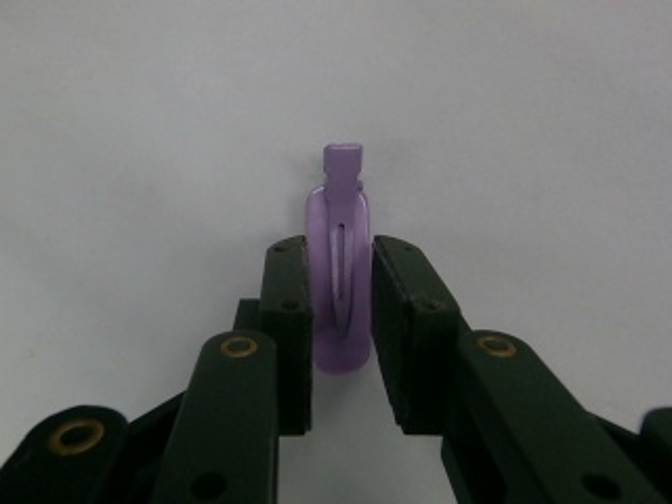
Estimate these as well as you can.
Prompt: The purple clip seen at (339, 236) — depth (cm)? Number only.
Response: 9.3

Prompt: The spot at pixel (326, 215) closer than 23 cm to the lens? (Y/N)
Response: Y

Prompt: what depth is the spot at pixel (463, 395) at
I need it in cm. Number only.
Response: 7.0

Prompt: what is distance of the spot at pixel (540, 169) to the camera
I need it in cm. Number only.
Response: 11.8

Prompt: Give me the depth of the spot at pixel (181, 337). I need it in cm. Number only.
Response: 11.5

Prompt: Depth to the spot at pixel (305, 61), please. I need it in cm. Number only.
Response: 11.8

Prompt: What's the z-distance of the spot at pixel (282, 179) from the camera (cm)? Number only.
Response: 11.7

Prompt: Along the viewing direction, how far away is the spot at pixel (649, 240) (cm)? Number only.
Response: 11.8

